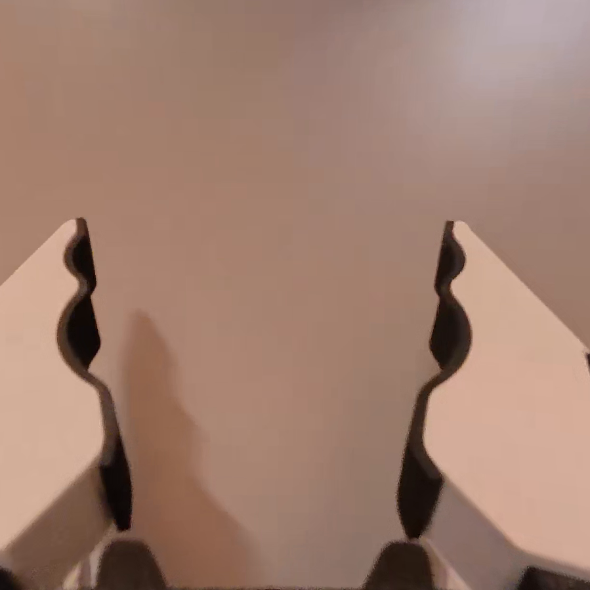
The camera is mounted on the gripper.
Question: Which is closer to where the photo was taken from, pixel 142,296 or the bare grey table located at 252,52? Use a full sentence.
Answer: Measured from the camera, the closer of pixel 142,296 and the bare grey table located at 252,52 is pixel 142,296.

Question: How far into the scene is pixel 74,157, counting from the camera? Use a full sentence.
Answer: The estimated depth of pixel 74,157 from the camera is 0.212 meters.

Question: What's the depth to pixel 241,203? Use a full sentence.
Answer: In this image, the depth of pixel 241,203 is roughly 0.215 meters.

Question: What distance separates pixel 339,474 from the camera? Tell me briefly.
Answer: The camera sees pixel 339,474 at a depth of 0.167 meters.

